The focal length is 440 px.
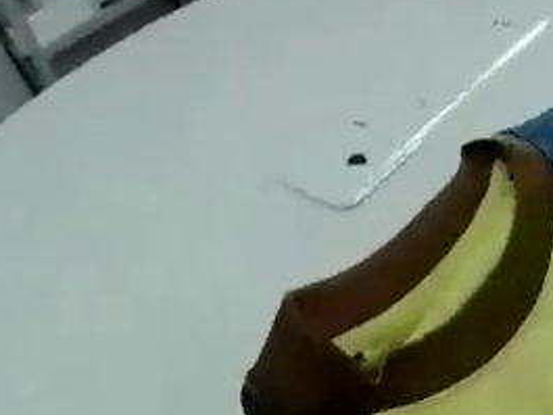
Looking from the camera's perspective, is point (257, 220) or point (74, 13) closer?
point (257, 220)

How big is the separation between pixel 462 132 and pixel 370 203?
72mm

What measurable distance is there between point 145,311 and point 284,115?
0.157 m

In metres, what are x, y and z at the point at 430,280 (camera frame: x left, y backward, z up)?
(-0.054, -0.147, -0.024)

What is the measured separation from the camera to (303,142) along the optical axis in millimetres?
251

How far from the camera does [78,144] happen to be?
1.219 feet

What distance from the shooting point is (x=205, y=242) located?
0.210 m

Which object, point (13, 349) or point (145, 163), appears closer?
point (13, 349)

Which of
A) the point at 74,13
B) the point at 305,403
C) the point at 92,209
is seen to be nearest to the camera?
the point at 305,403

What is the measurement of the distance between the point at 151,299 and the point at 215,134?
13.7cm

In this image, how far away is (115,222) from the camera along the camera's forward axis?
250 millimetres

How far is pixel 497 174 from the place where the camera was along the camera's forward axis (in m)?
0.175

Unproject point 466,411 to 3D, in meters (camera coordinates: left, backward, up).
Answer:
(-0.056, -0.110, -0.057)

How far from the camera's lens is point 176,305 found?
0.602 ft

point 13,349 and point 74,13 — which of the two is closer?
point 13,349

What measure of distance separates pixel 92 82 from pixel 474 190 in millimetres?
506

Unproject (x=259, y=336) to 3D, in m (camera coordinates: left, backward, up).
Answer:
(0.006, -0.159, -0.048)

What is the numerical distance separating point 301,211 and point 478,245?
0.084 meters

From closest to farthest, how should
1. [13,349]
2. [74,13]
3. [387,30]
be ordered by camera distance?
[13,349], [387,30], [74,13]

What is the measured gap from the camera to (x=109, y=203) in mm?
268

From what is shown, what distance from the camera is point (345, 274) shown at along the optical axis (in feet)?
0.540

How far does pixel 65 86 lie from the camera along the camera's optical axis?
0.586 metres
